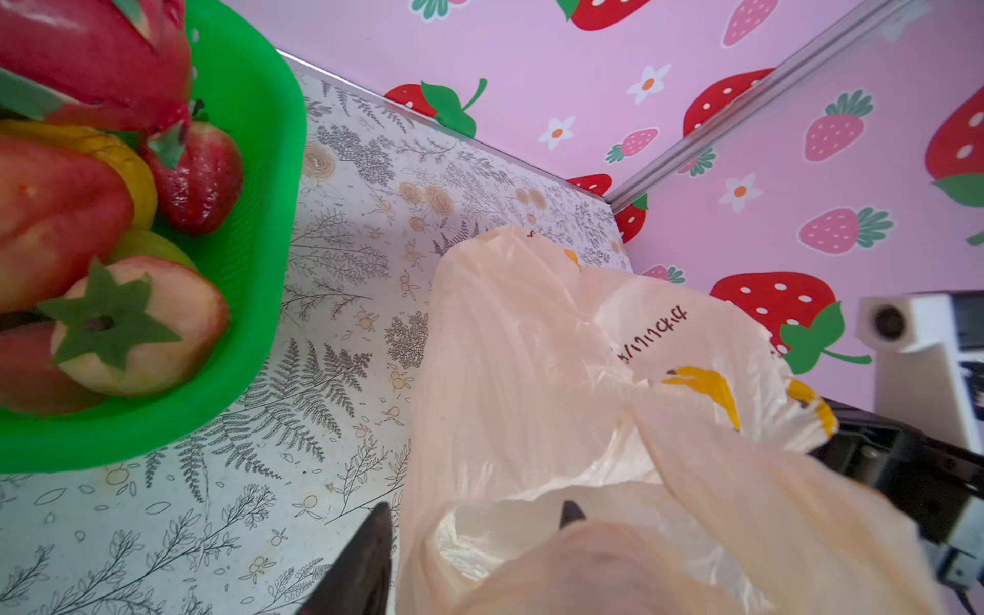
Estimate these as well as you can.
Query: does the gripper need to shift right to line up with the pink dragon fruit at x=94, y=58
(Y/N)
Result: N
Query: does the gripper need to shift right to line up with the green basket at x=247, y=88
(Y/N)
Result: N
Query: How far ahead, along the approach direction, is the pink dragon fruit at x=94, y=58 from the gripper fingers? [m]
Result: 0.132m
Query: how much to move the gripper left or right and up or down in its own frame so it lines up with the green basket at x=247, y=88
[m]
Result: left 0.158m / up 0.118m
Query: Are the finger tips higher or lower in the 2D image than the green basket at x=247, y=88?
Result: lower
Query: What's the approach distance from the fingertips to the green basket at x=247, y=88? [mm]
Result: 226mm
